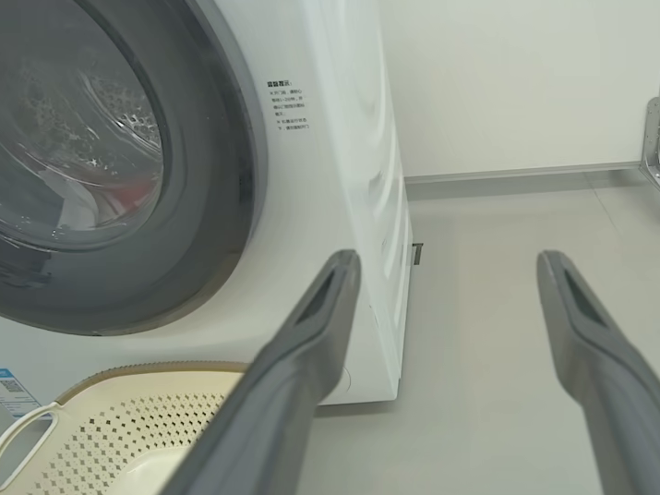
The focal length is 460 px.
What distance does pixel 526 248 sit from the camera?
0.79 meters

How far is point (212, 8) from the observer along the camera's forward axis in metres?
0.35

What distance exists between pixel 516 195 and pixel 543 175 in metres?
0.11

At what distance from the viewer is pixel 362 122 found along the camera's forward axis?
0.49 metres

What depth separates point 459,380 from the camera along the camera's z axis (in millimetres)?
595

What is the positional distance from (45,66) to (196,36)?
8.11 inches

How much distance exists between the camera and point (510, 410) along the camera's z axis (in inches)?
21.06

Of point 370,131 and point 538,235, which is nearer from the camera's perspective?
point 370,131

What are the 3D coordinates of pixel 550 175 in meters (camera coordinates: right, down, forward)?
(0.508, -0.166, 0.986)

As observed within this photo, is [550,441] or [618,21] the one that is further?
[618,21]

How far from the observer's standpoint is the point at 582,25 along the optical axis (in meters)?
0.76

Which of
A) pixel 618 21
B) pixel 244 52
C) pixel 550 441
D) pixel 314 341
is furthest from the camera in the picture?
pixel 618 21

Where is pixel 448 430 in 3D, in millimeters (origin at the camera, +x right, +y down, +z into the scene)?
(138, 217, 538)

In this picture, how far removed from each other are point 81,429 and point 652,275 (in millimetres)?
799

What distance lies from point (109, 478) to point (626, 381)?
0.66 meters

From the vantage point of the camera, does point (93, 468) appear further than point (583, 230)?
No

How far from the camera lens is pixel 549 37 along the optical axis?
78.8cm

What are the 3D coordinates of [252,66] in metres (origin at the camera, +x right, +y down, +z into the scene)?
(-0.060, -0.143, 0.374)

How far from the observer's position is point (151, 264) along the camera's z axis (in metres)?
0.49

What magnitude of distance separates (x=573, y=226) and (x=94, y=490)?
2.671 ft

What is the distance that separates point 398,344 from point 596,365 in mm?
548

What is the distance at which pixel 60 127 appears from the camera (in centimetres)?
51.1

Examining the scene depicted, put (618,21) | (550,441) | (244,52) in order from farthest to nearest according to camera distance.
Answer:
(618,21) > (550,441) > (244,52)
